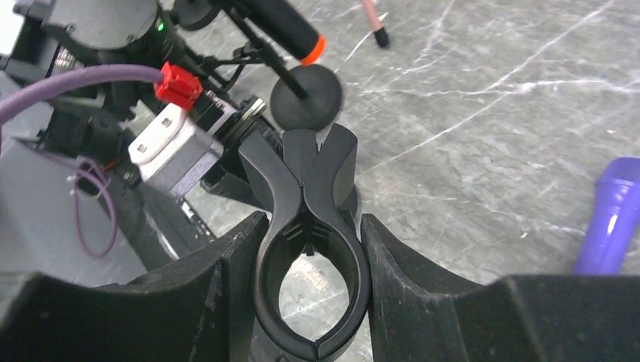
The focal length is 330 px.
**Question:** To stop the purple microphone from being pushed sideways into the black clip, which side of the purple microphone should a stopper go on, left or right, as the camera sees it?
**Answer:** left

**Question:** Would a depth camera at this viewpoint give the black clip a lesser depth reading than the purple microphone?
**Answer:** yes

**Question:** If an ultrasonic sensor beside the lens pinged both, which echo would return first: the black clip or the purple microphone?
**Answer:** the black clip

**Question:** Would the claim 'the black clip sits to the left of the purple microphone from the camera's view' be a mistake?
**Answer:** no

